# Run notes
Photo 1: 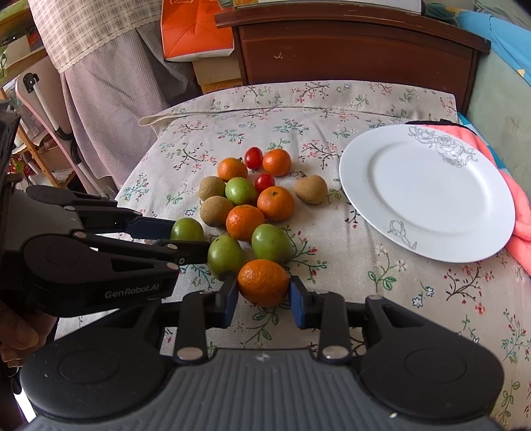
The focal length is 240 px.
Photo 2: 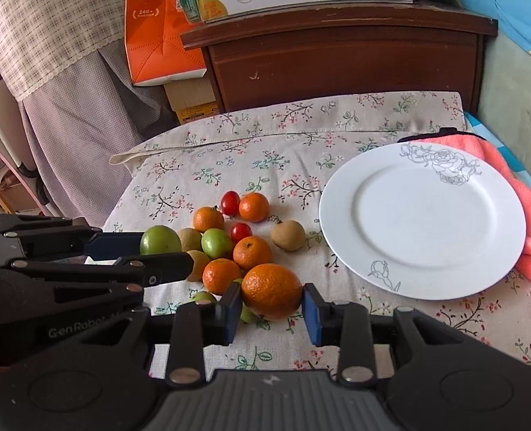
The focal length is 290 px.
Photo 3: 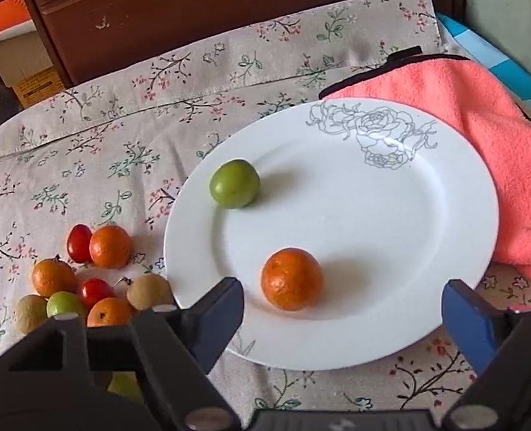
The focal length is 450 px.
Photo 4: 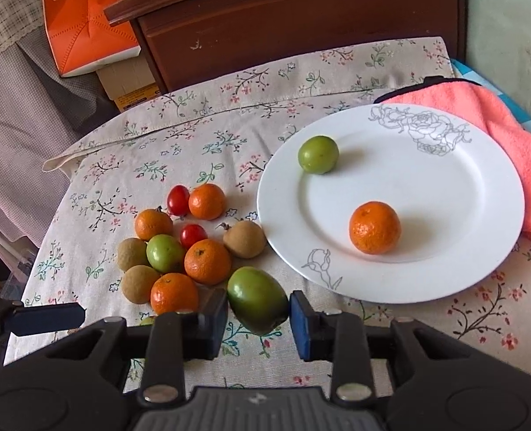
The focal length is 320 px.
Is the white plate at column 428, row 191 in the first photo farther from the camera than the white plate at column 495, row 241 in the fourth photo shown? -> Yes.
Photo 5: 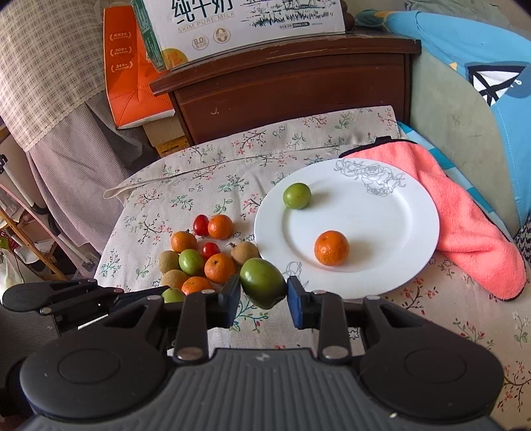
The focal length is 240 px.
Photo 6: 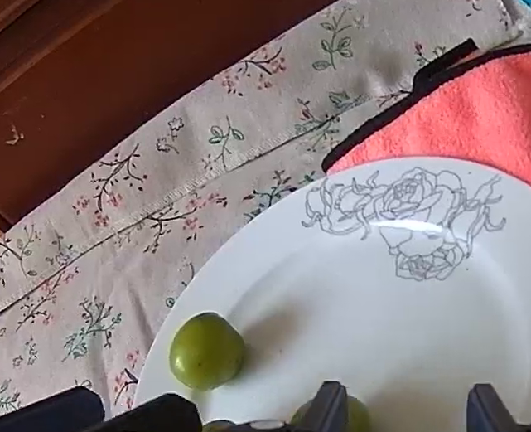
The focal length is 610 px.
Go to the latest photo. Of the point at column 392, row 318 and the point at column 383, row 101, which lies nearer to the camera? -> The point at column 392, row 318.
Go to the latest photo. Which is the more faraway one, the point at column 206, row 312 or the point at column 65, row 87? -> The point at column 65, row 87.
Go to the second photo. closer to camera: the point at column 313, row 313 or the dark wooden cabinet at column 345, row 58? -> The point at column 313, row 313.
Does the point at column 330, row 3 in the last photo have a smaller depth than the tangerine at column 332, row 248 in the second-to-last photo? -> No.
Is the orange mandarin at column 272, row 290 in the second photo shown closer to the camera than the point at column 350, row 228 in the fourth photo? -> Yes.
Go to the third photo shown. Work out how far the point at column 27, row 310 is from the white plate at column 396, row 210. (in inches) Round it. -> 10 in.
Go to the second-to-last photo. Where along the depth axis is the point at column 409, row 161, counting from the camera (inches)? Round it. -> 11 in.
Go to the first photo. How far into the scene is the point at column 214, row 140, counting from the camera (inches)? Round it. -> 13 in.
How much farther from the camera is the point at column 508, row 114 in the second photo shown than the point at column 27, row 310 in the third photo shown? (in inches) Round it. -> 2 in.
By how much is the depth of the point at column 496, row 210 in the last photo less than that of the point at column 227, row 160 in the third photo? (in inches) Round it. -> 4 in.
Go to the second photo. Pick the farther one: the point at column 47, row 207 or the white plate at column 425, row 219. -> The point at column 47, row 207.
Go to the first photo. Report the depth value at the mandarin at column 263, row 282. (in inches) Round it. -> 5 in.
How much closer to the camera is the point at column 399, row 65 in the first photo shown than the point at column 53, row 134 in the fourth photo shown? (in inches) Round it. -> 7 in.
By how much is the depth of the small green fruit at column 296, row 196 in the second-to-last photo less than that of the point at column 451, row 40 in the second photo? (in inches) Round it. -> 2 in.
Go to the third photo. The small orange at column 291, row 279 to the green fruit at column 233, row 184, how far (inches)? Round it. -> 3 in.
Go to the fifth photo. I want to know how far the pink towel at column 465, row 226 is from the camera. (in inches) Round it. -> 8 in.
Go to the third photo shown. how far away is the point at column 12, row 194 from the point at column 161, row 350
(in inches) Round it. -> 15 in.
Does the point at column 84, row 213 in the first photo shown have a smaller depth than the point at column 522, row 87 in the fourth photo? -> Yes.
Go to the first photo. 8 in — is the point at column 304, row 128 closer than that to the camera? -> No.
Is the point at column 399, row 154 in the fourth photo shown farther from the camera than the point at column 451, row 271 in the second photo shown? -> Yes.
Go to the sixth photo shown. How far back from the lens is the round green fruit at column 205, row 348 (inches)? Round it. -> 10 in.
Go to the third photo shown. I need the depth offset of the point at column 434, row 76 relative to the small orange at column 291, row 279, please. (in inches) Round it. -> 3 in.
